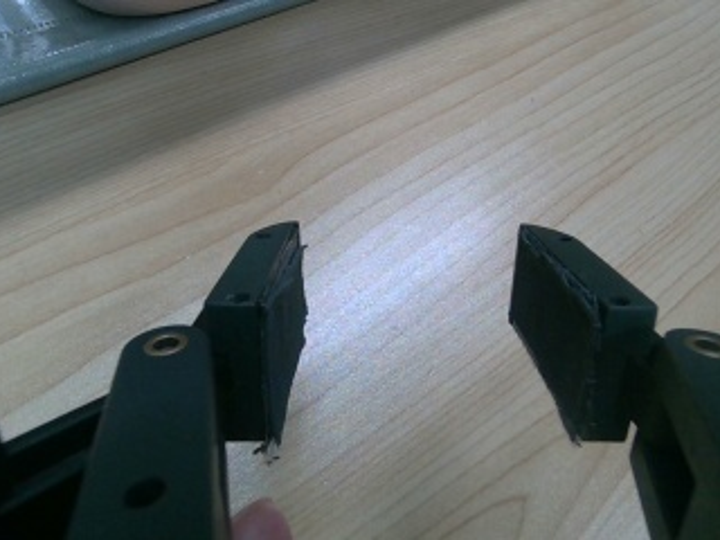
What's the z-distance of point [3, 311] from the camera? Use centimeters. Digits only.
13.7
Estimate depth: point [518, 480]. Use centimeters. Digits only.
13.2
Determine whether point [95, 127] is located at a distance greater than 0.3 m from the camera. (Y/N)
N
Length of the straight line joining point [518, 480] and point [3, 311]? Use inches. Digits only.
5.9
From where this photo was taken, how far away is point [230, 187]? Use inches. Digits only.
6.5
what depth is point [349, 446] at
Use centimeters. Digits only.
13.1
